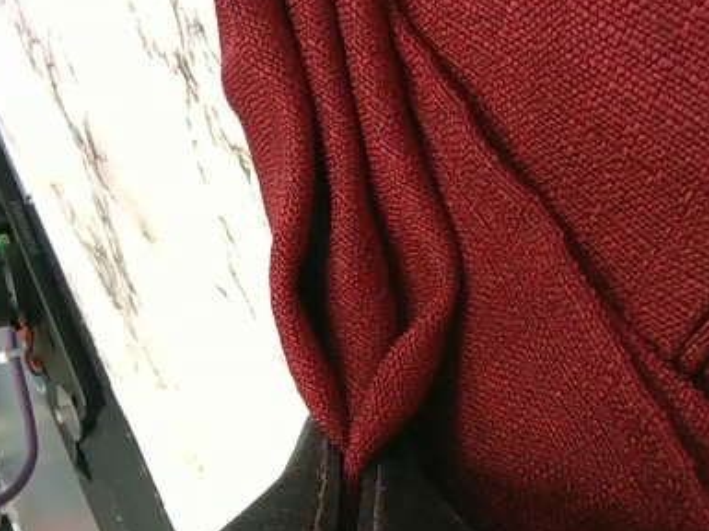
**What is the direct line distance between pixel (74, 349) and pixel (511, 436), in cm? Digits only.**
29.4

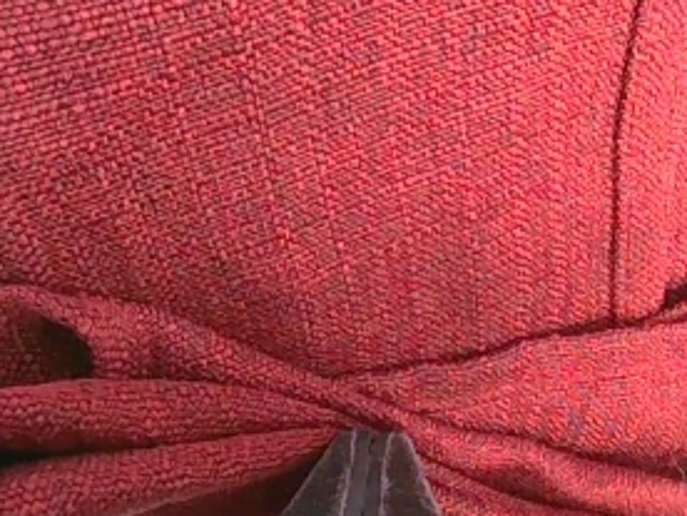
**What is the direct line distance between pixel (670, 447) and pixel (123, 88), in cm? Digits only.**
12.9

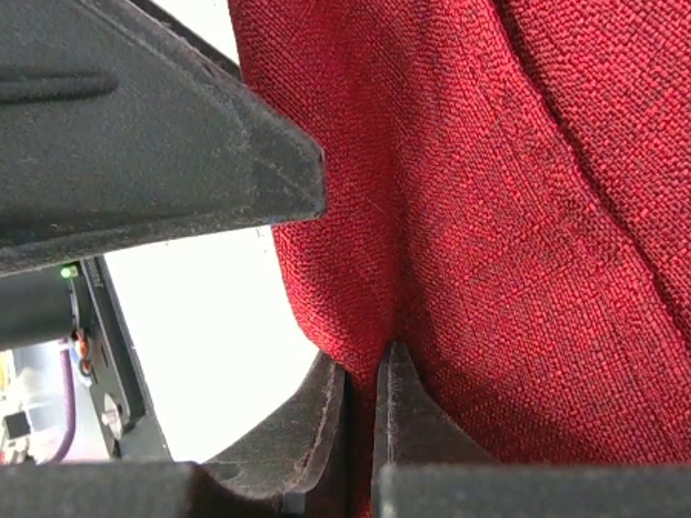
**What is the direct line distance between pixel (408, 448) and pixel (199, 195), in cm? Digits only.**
5.0

